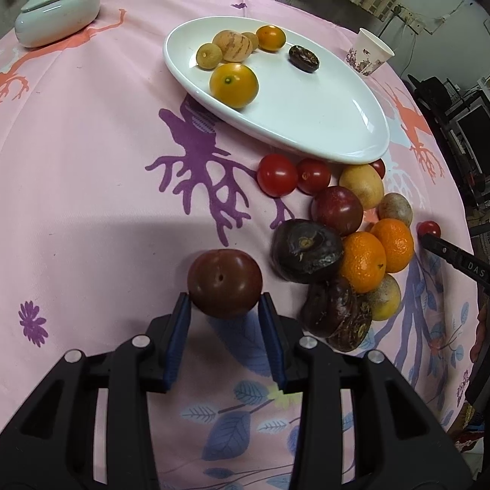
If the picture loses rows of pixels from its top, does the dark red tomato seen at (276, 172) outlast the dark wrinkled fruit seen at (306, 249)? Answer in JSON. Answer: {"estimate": "no"}
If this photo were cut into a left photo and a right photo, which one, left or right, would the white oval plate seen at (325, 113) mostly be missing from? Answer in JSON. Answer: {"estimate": "left"}
